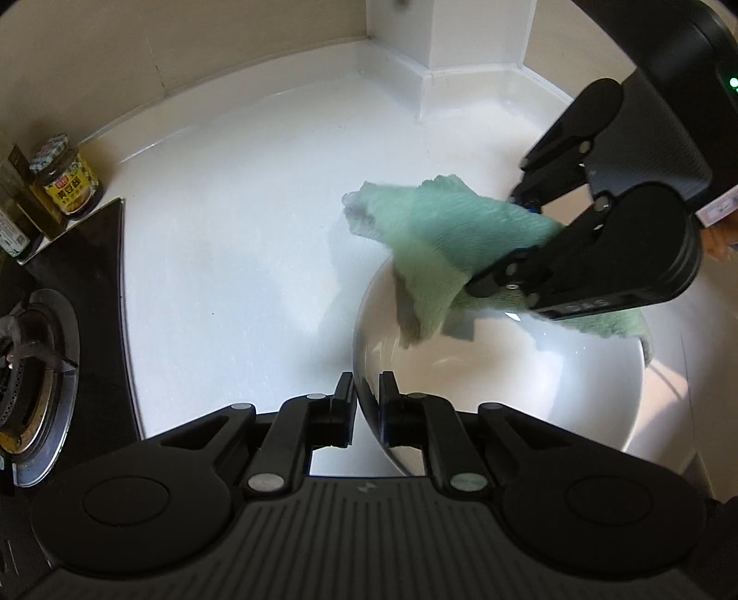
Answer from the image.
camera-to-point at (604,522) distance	4.0 cm.
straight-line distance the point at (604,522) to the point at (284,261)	23.0 cm.
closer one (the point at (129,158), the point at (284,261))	The point at (284,261).
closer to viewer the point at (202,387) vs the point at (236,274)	The point at (202,387).
